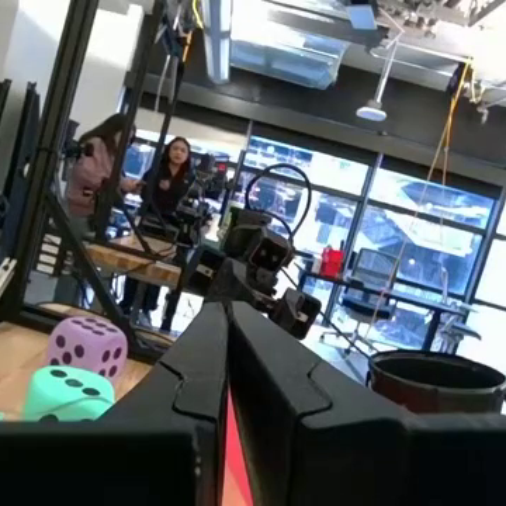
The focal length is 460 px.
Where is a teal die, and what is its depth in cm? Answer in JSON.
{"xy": [70, 395], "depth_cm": 41.4}
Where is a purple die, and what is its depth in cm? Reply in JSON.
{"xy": [89, 345], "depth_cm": 58.3}
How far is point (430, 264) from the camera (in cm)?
455.8
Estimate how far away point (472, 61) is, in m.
3.720
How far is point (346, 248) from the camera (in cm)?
463.8
